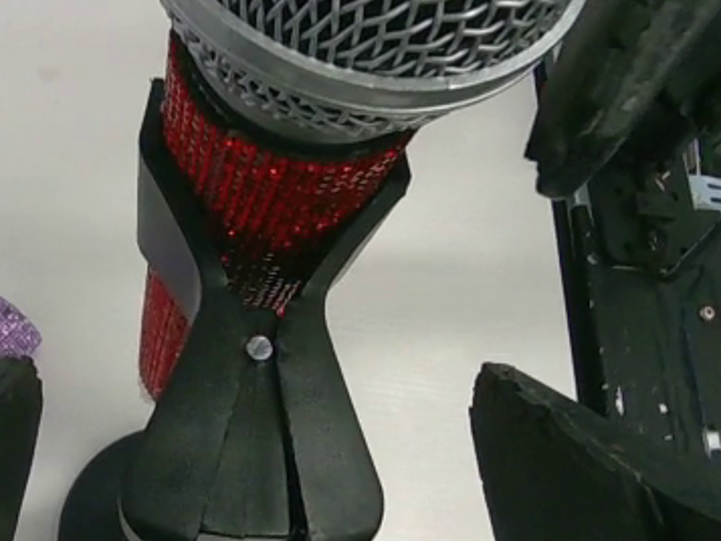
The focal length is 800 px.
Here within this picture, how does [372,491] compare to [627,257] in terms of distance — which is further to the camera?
[627,257]

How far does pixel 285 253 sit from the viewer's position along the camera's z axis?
128 millimetres

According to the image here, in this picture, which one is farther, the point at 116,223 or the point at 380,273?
the point at 380,273

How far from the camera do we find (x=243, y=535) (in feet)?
0.363

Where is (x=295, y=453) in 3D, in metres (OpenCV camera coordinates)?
(-0.009, 0.026, 0.114)

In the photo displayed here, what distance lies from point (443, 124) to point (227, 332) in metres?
0.437

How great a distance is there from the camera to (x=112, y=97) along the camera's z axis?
0.477m

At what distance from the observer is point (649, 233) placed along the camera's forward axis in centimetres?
53.3

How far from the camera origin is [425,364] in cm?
46.8

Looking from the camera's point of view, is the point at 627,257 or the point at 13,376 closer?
the point at 13,376

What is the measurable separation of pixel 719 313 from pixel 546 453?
464 mm

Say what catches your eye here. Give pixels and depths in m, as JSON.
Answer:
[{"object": "microphone", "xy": [310, 73], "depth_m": 0.079}]

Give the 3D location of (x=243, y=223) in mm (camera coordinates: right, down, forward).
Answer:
(-18, -7, 121)

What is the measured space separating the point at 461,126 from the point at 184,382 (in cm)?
44.9

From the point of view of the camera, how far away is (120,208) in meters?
0.451

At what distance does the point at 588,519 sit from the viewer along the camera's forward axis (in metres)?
0.099

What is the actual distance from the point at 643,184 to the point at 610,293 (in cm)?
8.2

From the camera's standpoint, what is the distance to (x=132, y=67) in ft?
1.602
